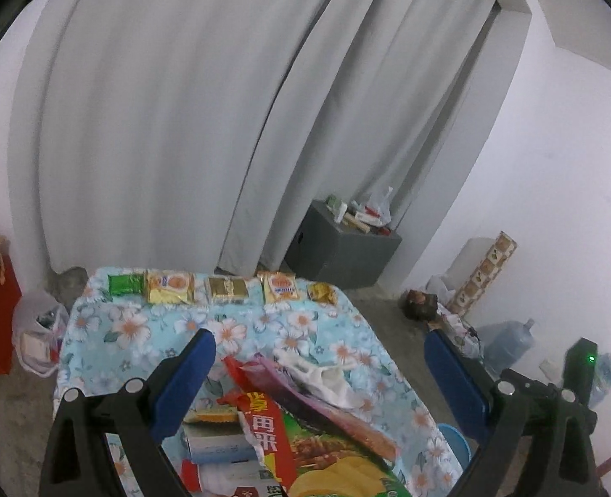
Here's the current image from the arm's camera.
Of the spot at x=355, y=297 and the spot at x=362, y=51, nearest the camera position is the spot at x=362, y=51.
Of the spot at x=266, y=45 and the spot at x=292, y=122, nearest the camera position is the spot at x=266, y=45.
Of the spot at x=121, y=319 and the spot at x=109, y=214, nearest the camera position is the spot at x=121, y=319.
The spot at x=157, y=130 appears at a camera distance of 77.6 cm.
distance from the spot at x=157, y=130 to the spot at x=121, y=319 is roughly 75.3 cm
